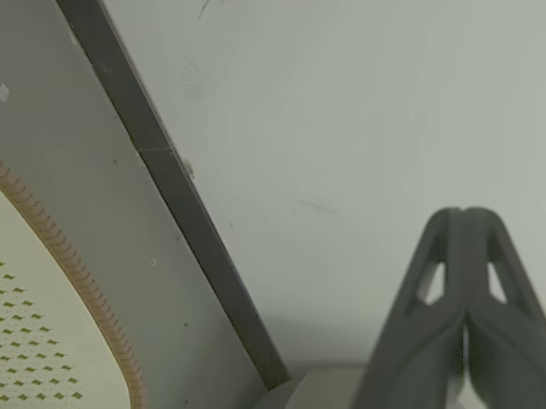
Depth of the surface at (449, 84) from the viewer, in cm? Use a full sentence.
Seen from the camera, the surface at (449, 84) lies at a depth of 54.8 cm.

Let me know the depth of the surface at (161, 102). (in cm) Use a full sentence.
The surface at (161, 102) is at a depth of 69.6 cm.

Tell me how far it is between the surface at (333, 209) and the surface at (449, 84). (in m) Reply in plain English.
Straight-line distance, the surface at (333, 209) to the surface at (449, 84): 0.220 m.

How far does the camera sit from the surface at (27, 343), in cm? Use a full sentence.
Seen from the camera, the surface at (27, 343) lies at a depth of 52.1 cm.

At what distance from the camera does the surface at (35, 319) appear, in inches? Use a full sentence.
The z-distance from the camera to the surface at (35, 319) is 19.9 in.

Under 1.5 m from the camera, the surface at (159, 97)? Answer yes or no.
Yes.

